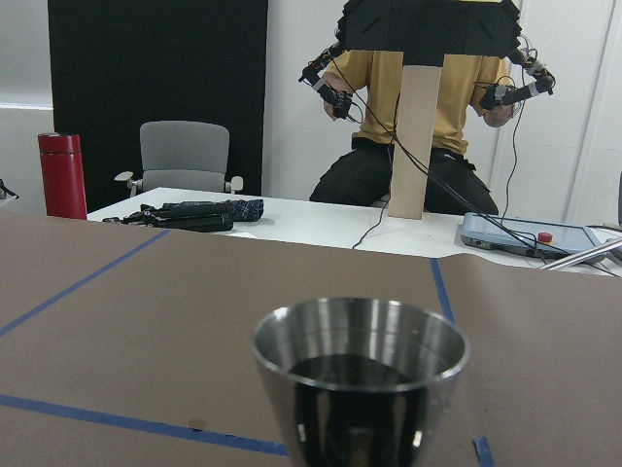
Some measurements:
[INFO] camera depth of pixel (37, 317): 17.0 inches
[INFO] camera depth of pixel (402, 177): 48.0 inches
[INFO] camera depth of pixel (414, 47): 44.0 inches
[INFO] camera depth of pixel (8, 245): 23.7 inches
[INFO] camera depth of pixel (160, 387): 13.5 inches
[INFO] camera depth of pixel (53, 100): 96.9 inches
